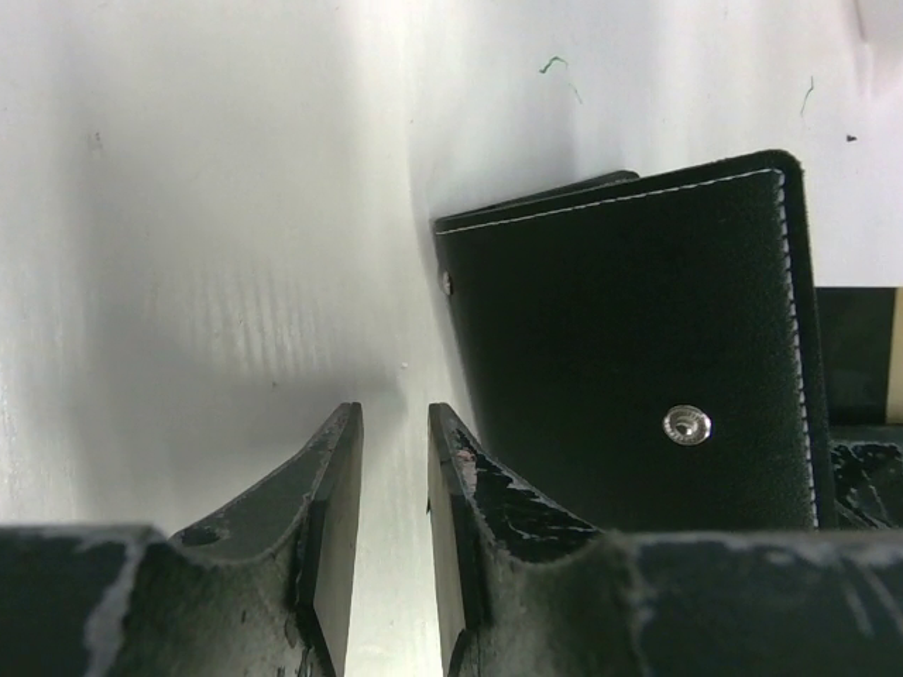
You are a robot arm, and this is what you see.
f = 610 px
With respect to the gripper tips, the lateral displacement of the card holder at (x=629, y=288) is five centimetres right.
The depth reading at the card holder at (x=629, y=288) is twelve centimetres.
